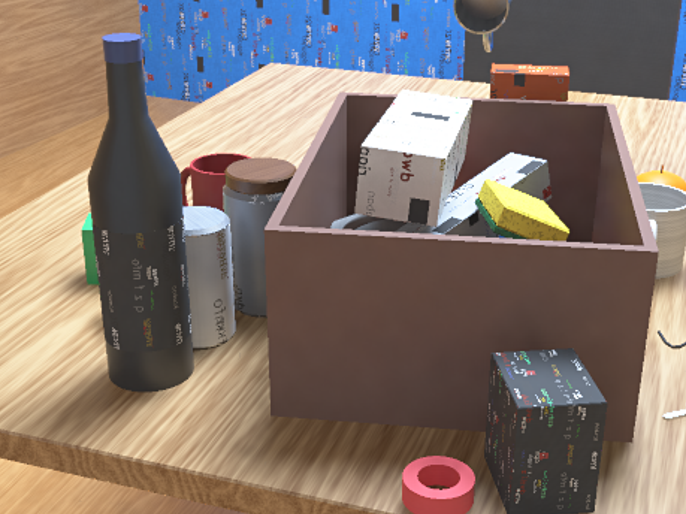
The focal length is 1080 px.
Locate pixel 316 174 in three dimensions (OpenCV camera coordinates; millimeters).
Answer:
(-25, -78, 1014)

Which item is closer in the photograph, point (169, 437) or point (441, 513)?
point (441, 513)

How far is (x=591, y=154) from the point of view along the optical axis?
46.41 inches

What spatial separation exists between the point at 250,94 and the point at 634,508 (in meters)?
1.18

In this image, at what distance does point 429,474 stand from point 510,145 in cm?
48.6

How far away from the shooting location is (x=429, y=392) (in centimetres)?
87.8

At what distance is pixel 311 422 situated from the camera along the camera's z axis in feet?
2.95

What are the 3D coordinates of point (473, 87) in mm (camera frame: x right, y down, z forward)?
(224, -292, 1864)

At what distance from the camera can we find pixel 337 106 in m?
1.15

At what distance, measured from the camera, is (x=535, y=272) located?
82.2 cm

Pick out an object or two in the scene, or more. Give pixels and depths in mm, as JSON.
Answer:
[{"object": "bottle", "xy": [139, 235], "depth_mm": 886}]

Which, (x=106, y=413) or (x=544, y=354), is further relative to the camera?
(x=106, y=413)

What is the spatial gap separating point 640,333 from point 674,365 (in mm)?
177

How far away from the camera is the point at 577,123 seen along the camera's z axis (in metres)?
1.17

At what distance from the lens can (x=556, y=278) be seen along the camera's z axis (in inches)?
32.34

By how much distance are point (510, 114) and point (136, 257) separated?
47.6 centimetres

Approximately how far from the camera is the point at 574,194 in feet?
3.94
